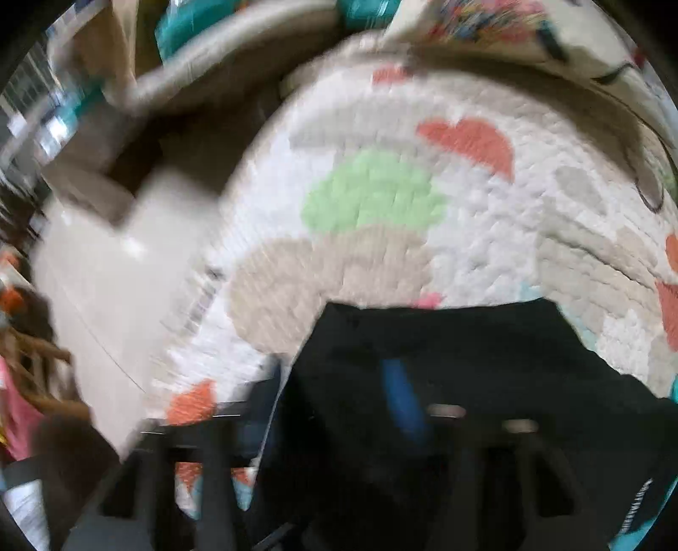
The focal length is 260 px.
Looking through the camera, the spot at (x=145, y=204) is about 72 cm away.
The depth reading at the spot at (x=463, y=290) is 15 cm.
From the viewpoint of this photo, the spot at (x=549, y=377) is 12 cm away.
